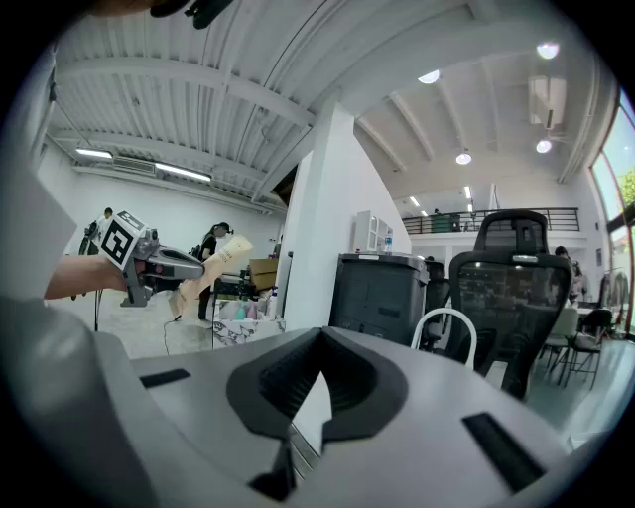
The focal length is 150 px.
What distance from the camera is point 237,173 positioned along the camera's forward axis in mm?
2491

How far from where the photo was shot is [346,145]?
106.3cm

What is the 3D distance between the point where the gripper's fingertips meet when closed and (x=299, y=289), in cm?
83.4

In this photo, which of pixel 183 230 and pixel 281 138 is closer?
pixel 281 138

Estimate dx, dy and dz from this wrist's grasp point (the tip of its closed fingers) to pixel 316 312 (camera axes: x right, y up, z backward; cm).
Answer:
(-2.5, -32.2, -81.6)

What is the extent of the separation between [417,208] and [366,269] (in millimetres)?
5600

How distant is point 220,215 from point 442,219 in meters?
7.007

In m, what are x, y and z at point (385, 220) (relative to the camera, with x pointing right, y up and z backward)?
(1.334, 0.684, -2.924)

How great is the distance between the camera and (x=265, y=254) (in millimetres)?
4174

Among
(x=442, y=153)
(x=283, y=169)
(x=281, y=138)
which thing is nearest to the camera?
(x=281, y=138)

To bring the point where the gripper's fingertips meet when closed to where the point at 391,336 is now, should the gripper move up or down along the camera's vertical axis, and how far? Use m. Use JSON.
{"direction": "down", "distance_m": 0.412}

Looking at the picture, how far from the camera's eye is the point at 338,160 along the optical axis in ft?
3.309

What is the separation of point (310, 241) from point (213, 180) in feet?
11.646

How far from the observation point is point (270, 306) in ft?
3.335

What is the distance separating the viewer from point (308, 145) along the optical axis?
5.373ft

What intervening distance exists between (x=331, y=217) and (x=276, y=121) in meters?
1.704

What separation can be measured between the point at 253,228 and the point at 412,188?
5.672 m

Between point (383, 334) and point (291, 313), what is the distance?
23.18 inches

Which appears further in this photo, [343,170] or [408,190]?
[408,190]

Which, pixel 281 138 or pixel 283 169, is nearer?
pixel 281 138

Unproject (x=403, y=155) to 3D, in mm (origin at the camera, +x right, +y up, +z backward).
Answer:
(3015, 3616, -4504)

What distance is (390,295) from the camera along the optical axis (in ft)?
2.578

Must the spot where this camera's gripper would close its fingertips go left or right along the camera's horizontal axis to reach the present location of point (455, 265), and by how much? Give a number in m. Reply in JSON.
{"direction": "right", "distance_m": 0.506}

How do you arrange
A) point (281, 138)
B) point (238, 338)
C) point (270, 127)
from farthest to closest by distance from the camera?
1. point (281, 138)
2. point (270, 127)
3. point (238, 338)

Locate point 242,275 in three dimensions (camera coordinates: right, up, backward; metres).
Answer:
(-1.222, -0.337, -2.163)

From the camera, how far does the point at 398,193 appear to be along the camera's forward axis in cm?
515.6

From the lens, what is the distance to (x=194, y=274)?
230 mm
